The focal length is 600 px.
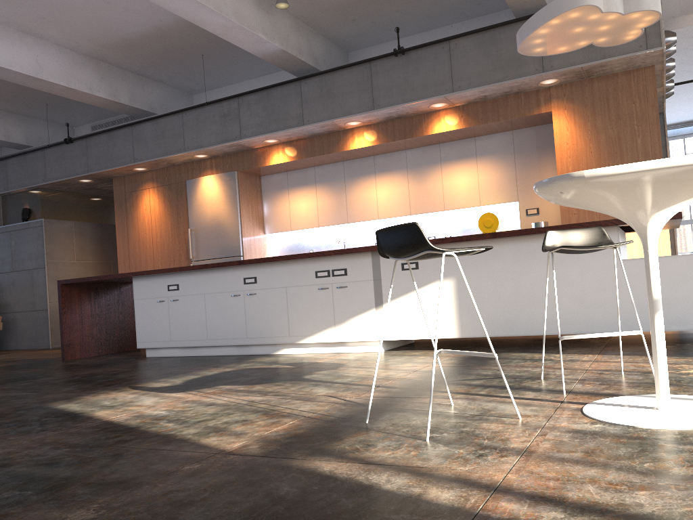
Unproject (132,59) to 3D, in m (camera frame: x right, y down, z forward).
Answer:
(-3.29, -2.93, 8.25)

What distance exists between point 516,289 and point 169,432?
3.08m

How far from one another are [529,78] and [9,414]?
18.5 ft

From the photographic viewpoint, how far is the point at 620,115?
255 inches

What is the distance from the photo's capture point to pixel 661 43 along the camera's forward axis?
5.85 metres

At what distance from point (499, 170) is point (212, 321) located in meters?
3.98

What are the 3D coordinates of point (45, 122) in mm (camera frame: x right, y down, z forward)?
(-5772, -2661, 10573)

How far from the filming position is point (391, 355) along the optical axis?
5140 millimetres

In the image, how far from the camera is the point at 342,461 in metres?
2.03

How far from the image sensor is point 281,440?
2.39 m

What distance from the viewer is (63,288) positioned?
7.16 m

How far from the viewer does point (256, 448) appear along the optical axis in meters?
2.29

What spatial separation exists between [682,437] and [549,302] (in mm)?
2787

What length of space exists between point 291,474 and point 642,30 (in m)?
5.04

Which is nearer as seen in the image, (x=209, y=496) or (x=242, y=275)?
(x=209, y=496)

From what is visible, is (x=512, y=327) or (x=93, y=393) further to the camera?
(x=512, y=327)

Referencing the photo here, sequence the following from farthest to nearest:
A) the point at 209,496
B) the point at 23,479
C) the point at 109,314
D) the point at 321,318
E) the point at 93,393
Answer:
the point at 109,314 → the point at 321,318 → the point at 93,393 → the point at 23,479 → the point at 209,496

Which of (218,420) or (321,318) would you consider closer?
(218,420)

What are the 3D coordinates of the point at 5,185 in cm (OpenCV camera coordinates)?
(-632, -152, 1033)

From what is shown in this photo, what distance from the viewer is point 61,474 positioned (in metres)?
2.13

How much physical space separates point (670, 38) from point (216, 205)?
6.20 m

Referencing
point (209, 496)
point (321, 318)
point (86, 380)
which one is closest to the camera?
point (209, 496)

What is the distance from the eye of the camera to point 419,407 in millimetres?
2845
